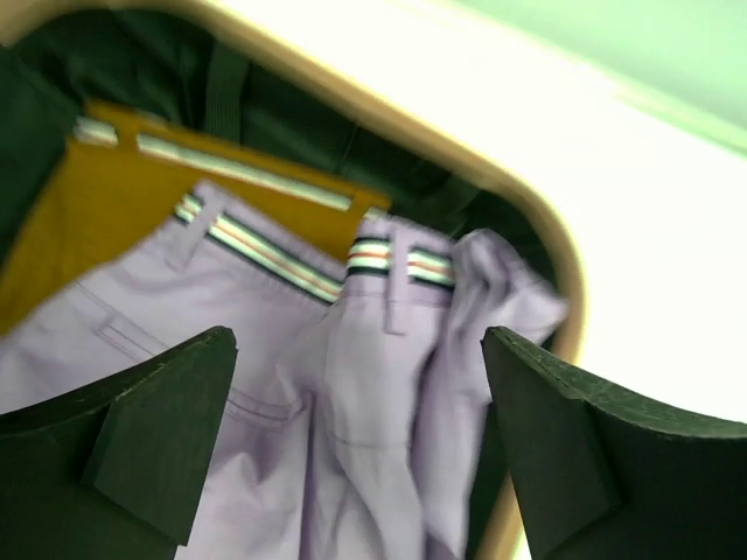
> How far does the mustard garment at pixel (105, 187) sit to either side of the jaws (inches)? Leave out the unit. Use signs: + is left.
6.6
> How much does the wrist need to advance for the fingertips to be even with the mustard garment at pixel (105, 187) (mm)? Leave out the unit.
152
